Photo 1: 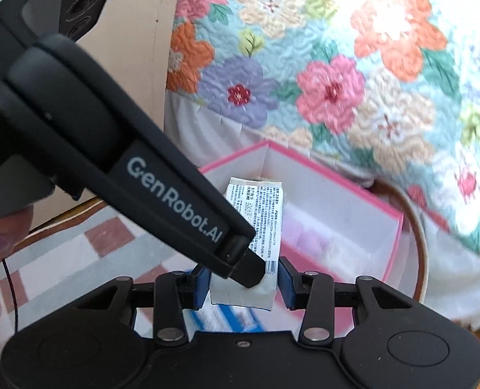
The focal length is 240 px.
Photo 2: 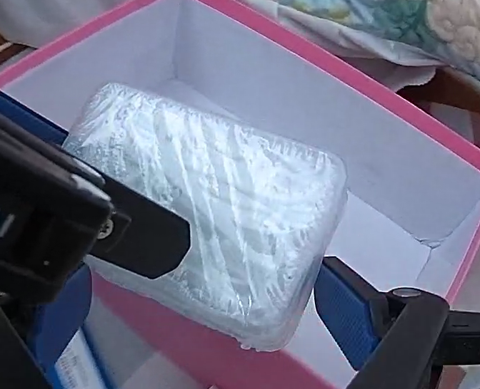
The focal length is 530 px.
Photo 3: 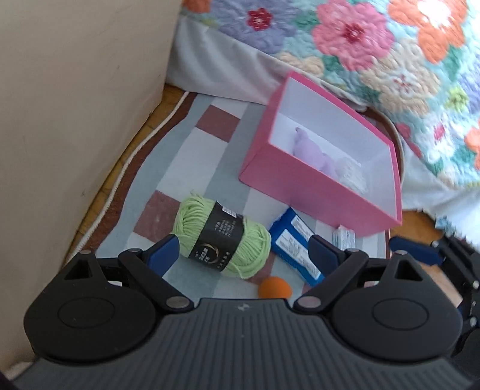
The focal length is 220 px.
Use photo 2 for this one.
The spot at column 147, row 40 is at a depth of 0.41 metres.
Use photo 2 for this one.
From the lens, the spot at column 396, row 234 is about 0.41 metres away.
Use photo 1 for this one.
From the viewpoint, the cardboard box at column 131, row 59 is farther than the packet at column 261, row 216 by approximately 0.19 metres.
